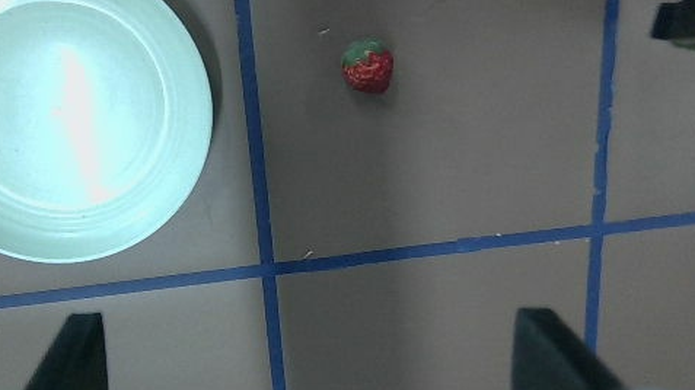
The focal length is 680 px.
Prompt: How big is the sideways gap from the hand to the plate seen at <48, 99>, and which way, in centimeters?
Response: 15.2 centimeters left

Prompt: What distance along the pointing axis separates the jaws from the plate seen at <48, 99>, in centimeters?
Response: 28.3 centimeters

